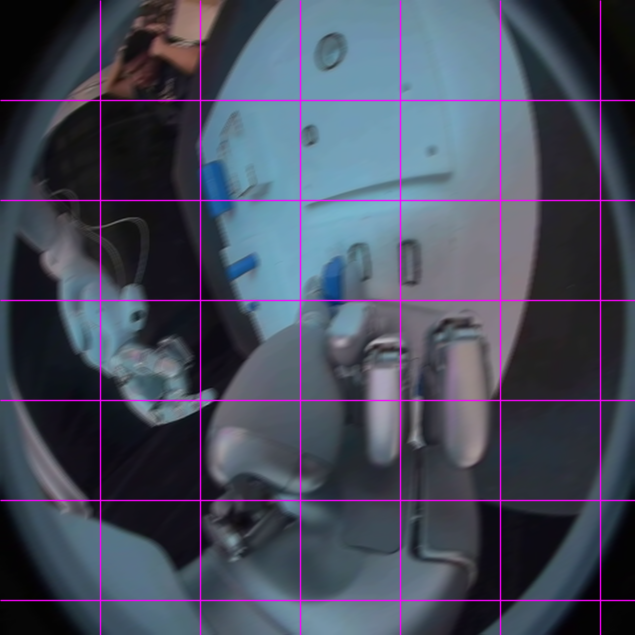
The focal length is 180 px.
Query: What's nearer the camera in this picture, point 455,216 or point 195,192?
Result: Point 455,216 is nearer the lens.
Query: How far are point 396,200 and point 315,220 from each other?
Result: Estimated: 2.7 inches.
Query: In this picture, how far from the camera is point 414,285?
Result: Its depth is about 4.3 inches.
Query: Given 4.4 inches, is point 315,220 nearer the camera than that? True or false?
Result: False
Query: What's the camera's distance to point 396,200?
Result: Around 3.9 inches.
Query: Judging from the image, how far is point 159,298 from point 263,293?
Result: approx 26.5 inches
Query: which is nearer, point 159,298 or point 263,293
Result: Point 263,293 is in front.
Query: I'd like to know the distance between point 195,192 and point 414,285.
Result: I get 17.2 inches.
